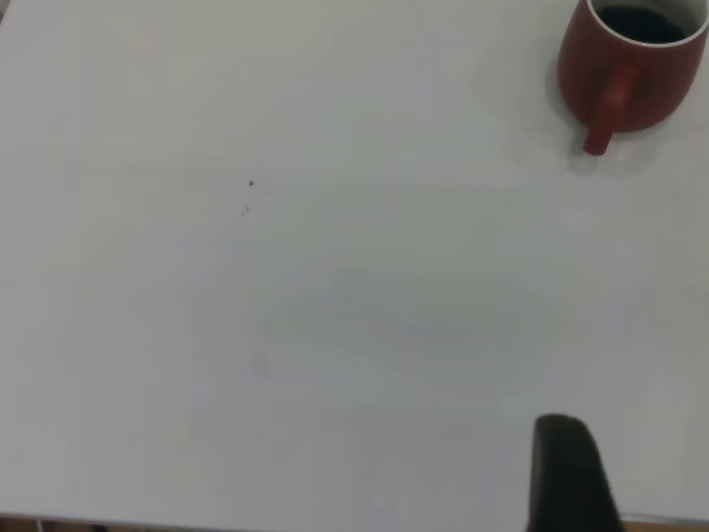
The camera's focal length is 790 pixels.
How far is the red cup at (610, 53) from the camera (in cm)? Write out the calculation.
Actual size ≈ 9.2 cm
Endpoints: (564, 36), (690, 82)
Size in pixels = sqrt((690 - 564)^2 + (82 - 36)^2) = 134 px
Distance = focal length * actual size / size in pixels = 790 * 9.2 / 134 = 54.2 cm
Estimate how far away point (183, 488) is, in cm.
46.6
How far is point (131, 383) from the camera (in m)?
0.493
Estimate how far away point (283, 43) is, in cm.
61.3
